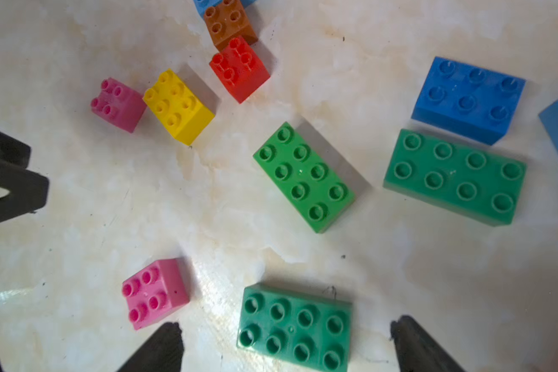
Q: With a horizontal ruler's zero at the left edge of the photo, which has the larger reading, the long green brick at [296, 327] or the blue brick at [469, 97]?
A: the blue brick
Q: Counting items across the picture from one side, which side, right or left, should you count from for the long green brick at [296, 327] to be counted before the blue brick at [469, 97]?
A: left
